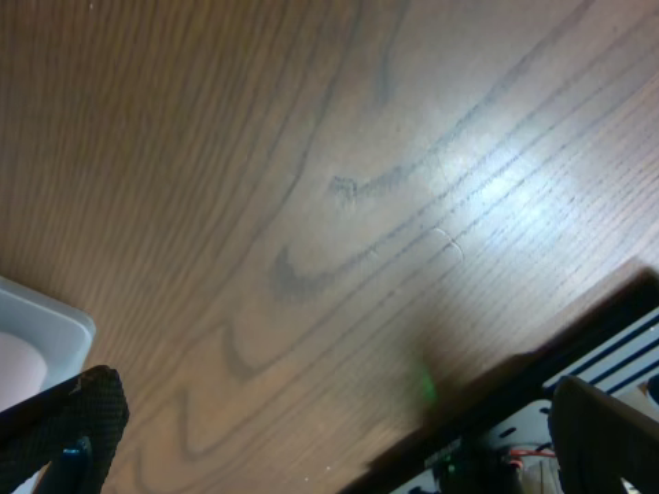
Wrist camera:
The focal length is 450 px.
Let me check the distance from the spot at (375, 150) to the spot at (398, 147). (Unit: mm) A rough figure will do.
Estimated: 12 millimeters.
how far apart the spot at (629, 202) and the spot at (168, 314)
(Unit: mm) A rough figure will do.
approx 286 millimeters
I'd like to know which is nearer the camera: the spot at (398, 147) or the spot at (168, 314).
The spot at (398, 147) sits closer.
